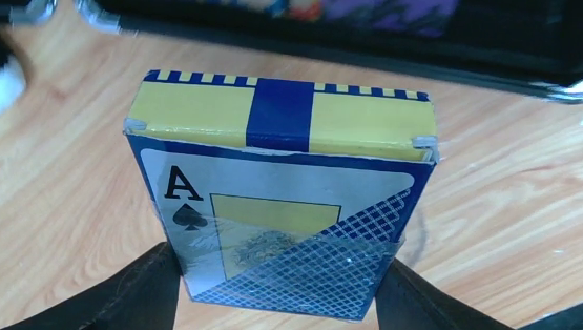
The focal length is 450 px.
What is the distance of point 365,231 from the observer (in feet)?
0.371

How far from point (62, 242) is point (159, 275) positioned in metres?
0.190

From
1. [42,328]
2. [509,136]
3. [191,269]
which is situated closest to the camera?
[42,328]

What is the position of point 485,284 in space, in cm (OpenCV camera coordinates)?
(10.9, 6.7, 25.0)

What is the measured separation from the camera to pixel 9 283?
28.8 cm

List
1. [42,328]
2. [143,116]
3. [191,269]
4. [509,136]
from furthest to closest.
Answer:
[509,136] > [191,269] > [143,116] > [42,328]

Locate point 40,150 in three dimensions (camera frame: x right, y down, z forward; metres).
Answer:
(-0.140, -0.008, 0.249)

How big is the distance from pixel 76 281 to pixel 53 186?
67 millimetres

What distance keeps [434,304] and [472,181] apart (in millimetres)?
149

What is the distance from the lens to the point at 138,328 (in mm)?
98

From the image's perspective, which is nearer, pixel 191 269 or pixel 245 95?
pixel 245 95

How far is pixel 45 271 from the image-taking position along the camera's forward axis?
28.1cm

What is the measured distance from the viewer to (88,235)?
0.267m

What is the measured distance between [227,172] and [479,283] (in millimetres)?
202

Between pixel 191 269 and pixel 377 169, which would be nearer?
pixel 377 169

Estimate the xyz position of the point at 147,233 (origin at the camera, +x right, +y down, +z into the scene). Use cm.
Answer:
(-8.5, 4.1, 26.3)

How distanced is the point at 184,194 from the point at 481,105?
16.0 cm

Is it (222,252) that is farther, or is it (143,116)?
(222,252)

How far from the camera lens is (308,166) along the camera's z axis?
97 millimetres

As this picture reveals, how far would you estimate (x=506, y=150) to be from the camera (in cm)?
22.2

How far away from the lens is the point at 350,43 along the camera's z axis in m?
0.179

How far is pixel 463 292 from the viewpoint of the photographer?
0.833 feet
